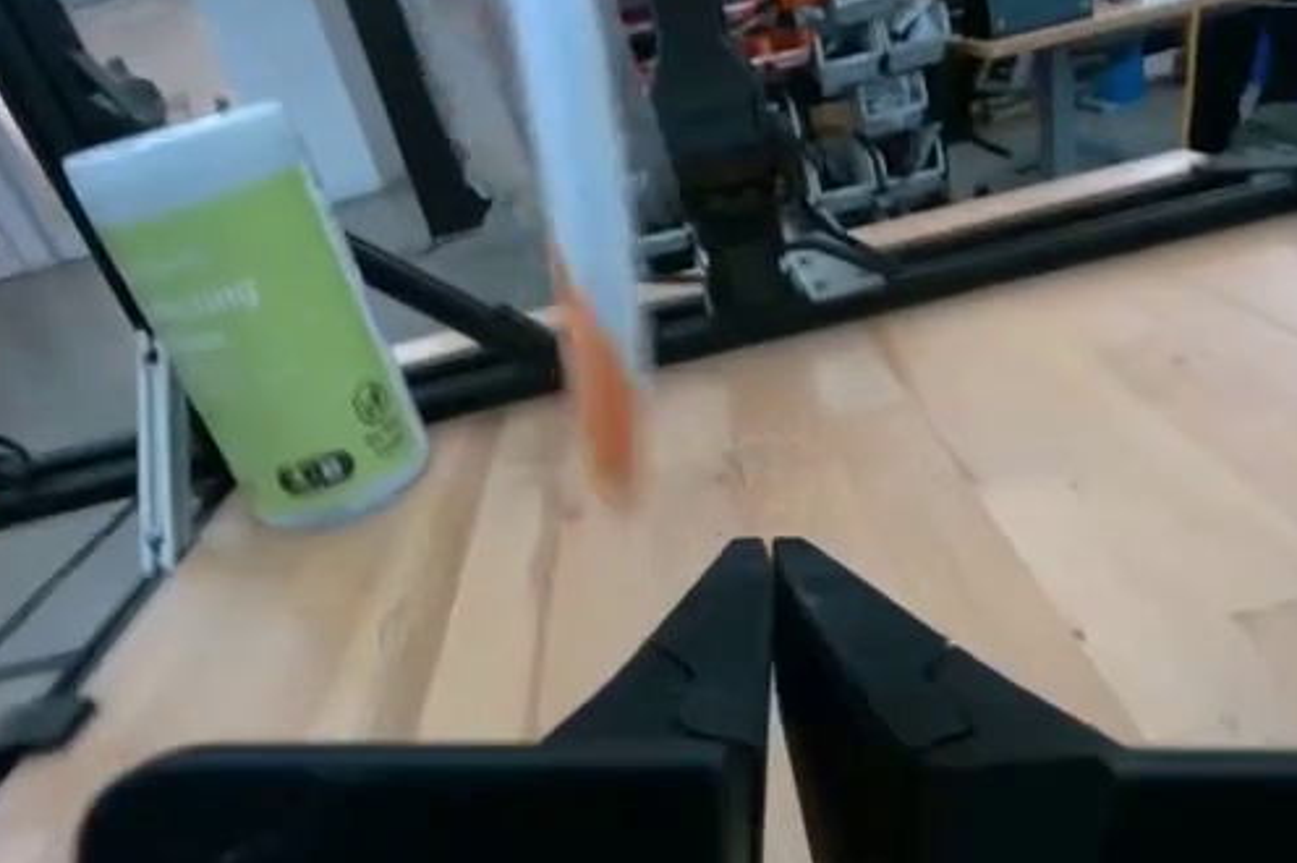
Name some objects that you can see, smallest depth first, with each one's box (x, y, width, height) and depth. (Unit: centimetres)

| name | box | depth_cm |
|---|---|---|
| green wipes canister | [65, 102, 364, 424] | 40.3 |
| gray storage bin | [813, 24, 73, 73] | 193.2 |
| gray storage bin | [852, 73, 76, 66] | 200.6 |
| gray storage bin | [879, 123, 70, 81] | 207.0 |
| gray storage bin | [803, 139, 78, 75] | 208.7 |
| blue bin | [1093, 42, 52, 63] | 342.7 |

